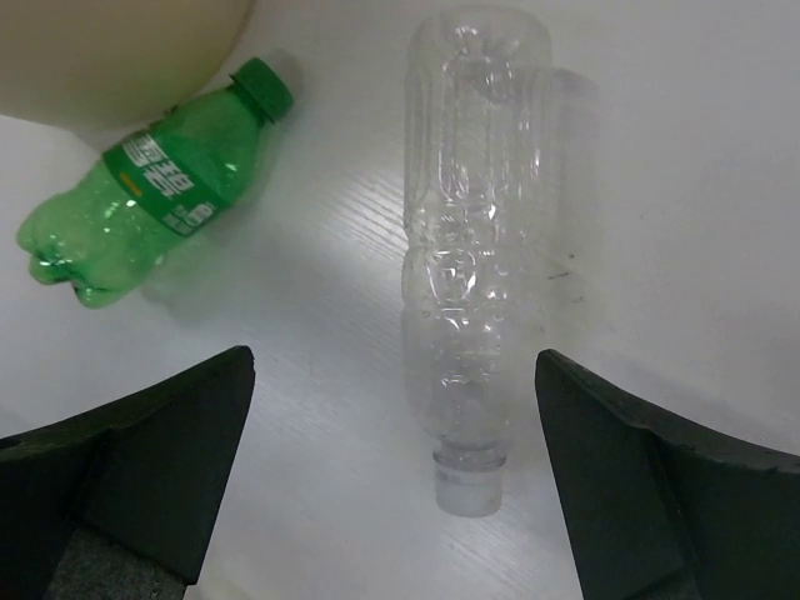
Question: Fingertips: closer than 0.1m to the labelled bottle at column 479, row 61? Yes or no?
Answer: no

Question: Fingertips: closer than 0.07m to the green bottle at column 165, row 181? Yes or no?
Answer: no

